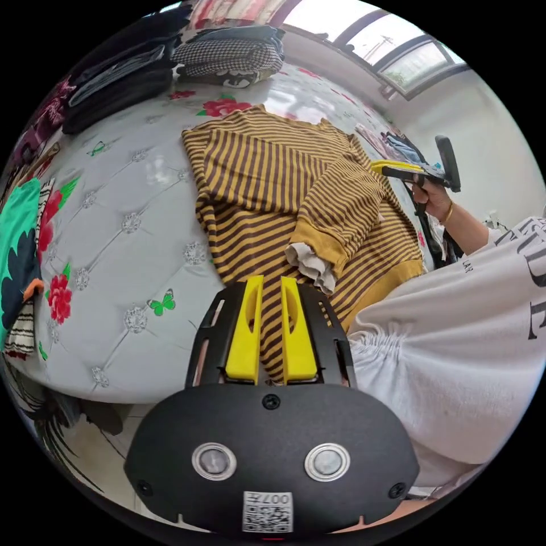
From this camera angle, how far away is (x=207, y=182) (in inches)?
7.62

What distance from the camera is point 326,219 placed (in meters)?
0.266

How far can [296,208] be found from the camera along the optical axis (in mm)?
259

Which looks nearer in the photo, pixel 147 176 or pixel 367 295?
pixel 147 176

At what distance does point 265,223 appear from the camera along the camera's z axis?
0.242m

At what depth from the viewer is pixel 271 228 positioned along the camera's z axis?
0.244m

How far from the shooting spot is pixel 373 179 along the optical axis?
1.241 ft

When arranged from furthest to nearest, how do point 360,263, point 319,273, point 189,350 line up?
1. point 360,263
2. point 319,273
3. point 189,350

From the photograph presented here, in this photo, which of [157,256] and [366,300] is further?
[366,300]

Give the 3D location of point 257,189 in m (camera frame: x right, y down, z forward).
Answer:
(-0.028, -0.145, 0.240)

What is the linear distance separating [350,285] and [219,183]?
281 millimetres

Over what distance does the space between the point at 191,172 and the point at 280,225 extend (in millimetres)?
179

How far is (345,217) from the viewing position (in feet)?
0.936

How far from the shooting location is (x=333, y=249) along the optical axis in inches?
10.28

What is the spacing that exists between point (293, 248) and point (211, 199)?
137mm

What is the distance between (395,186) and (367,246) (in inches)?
19.05

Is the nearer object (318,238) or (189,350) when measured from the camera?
(189,350)

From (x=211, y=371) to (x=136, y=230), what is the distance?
233 mm

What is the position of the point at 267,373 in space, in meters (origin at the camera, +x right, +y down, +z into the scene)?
(-0.010, 0.143, 0.212)

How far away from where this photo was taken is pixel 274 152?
0.266m

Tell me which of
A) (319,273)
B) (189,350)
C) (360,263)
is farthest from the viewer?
(360,263)

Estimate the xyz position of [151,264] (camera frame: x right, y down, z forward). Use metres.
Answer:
(-0.167, -0.017, 0.178)

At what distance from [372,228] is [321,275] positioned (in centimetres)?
23.7
